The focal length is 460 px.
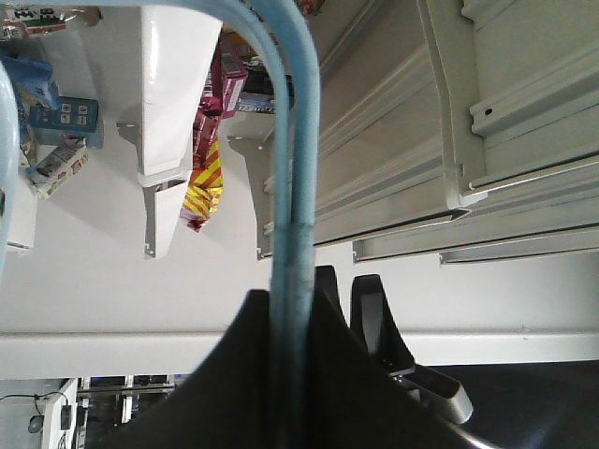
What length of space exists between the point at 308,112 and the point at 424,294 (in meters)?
1.575

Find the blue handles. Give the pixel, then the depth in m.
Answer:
(298, 140), 0.104 m

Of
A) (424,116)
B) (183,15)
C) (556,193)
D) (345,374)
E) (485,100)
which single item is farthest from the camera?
(556,193)

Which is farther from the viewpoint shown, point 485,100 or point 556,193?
point 556,193

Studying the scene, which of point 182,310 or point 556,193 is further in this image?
point 182,310

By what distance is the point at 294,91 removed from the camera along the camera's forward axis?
10.2cm

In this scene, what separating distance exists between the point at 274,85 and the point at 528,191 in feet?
2.519

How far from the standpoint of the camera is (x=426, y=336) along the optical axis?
1.565 metres

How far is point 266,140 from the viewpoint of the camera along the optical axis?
4.268 feet

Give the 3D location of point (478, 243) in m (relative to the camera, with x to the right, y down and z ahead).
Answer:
(0.359, 0.079, 0.895)

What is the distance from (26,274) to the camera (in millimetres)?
1247

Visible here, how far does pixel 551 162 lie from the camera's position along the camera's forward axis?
372 mm

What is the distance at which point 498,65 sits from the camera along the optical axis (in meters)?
0.449

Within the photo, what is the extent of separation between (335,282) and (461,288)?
133.0 centimetres

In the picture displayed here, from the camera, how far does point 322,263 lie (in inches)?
57.06

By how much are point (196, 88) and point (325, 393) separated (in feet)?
0.668

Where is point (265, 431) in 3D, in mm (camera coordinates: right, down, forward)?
(-5, 43, 87)

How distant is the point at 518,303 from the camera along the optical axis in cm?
168.8
